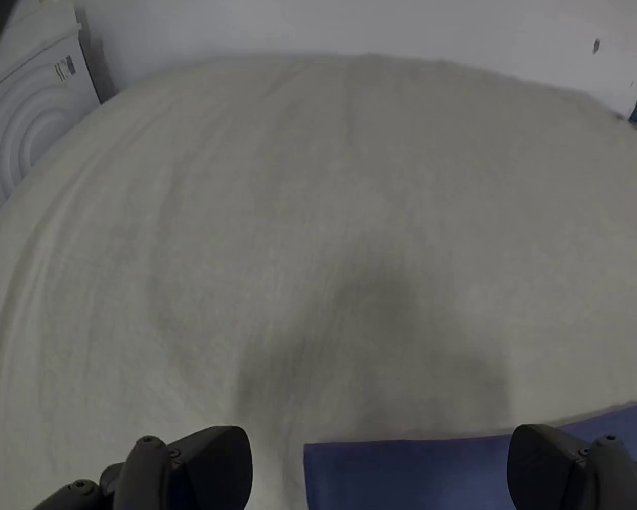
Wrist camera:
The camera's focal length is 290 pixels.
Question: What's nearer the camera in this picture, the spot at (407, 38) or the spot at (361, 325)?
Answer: the spot at (361, 325)

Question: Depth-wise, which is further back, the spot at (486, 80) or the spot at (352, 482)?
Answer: The spot at (486, 80) is more distant.

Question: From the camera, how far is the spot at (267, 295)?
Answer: The depth is 7.1 in.

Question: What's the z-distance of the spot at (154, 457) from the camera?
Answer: Estimated at 2.3 in.

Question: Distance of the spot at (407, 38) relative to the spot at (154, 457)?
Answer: They're about 35.1 in apart.

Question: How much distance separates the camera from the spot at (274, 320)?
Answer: 6.7 in or so.

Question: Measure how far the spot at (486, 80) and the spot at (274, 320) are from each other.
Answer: Best guess: 24.6 in.

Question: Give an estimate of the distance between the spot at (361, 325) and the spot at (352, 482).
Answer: Approximately 3.4 in.

